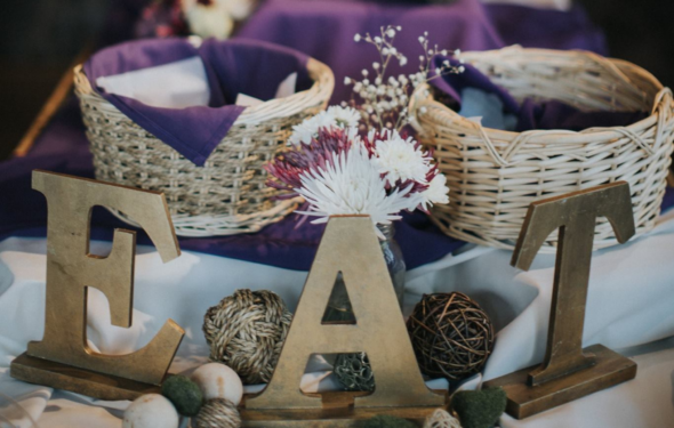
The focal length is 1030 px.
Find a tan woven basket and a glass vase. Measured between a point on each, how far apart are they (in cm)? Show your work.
Tan woven basket: at (221, 174), depth ≈ 126.5 cm
Glass vase: at (394, 271), depth ≈ 118.0 cm
Difference in the image plane ≈ 23.8 cm
Depth difference = 126.5 - 118.0 = 8.5 cm
Distance = √(difference in the image plane² + depth difference²) = √(23.8² + 8.5²) = 25.3 cm
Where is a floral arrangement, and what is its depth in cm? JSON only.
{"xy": [366, 146], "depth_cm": 113.1}
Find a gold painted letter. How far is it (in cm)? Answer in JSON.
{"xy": [358, 337], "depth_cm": 109.0}
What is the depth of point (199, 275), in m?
1.275
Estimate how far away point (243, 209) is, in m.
1.316
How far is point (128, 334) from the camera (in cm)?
123.6
